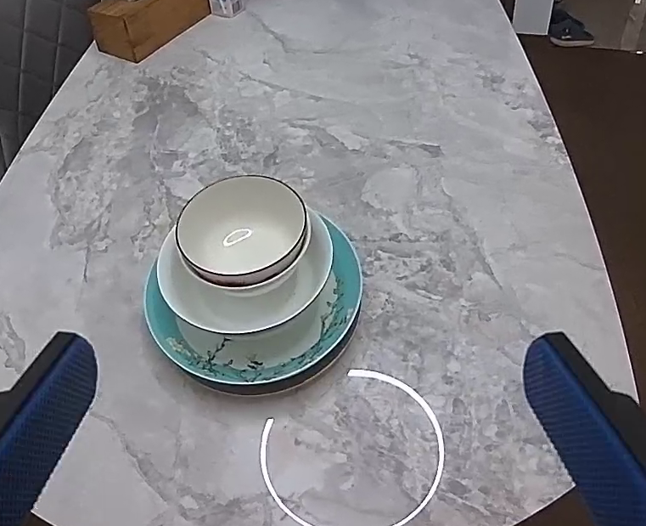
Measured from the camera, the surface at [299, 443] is 43 centimeters away.
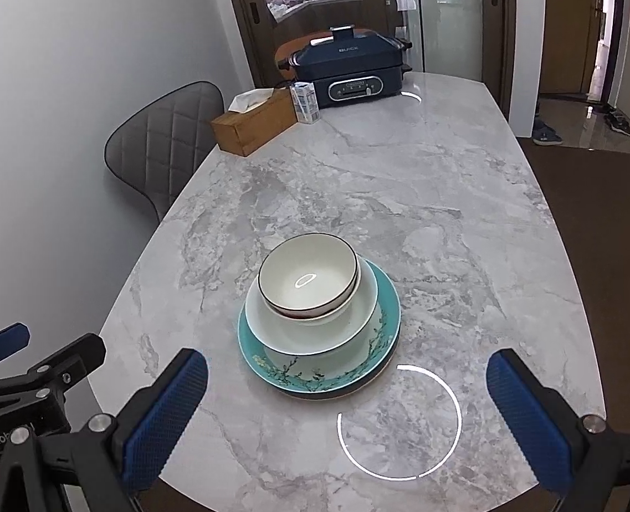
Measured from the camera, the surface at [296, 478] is 32 centimeters away.
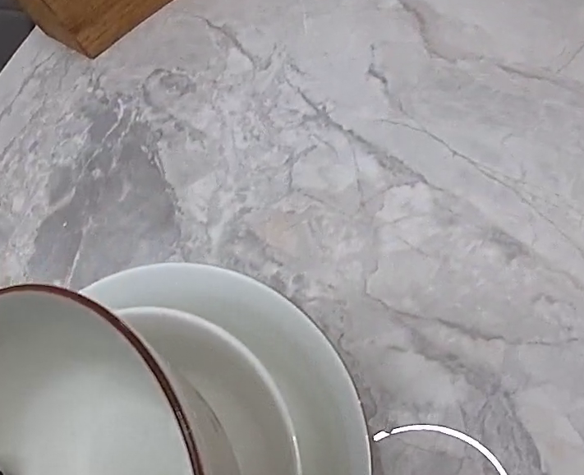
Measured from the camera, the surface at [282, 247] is 24 centimeters away.
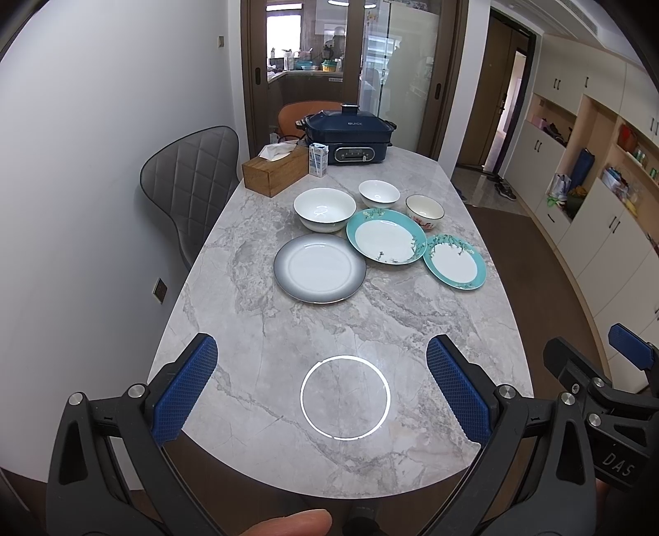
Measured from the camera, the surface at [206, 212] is 96 centimeters away.
